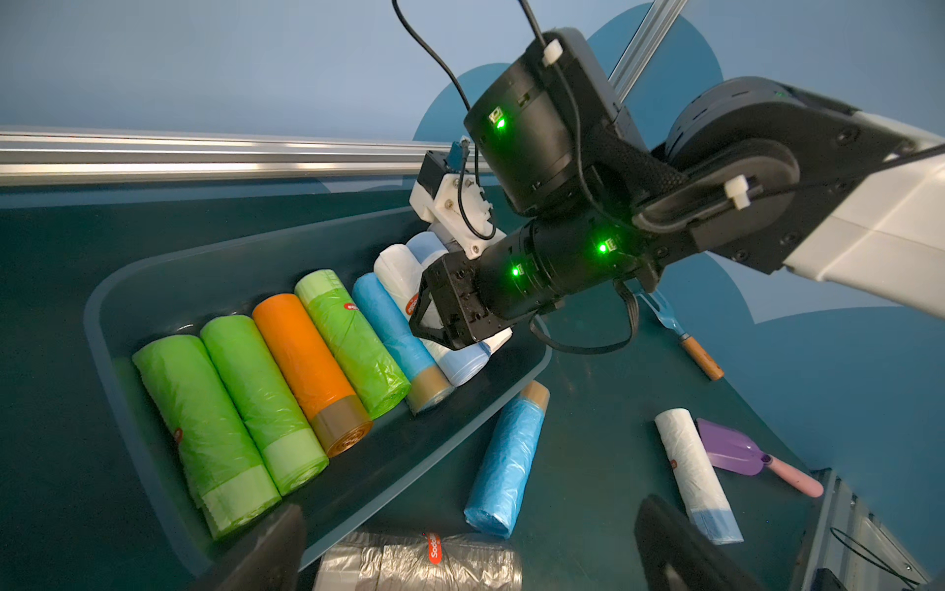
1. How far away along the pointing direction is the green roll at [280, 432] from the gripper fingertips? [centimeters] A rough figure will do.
Still 12 cm.
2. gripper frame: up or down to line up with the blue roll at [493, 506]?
For pointing at the blue roll at [493, 506], the required vertical shift in the gripper frame is down.
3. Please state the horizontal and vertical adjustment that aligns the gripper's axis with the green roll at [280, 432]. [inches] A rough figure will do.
The alignment correction needed for the green roll at [280, 432] in the end effector's frame is 5 in left and 4 in down.
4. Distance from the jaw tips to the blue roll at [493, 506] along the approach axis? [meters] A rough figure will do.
0.12 m.
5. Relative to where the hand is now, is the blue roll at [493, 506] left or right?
Right.
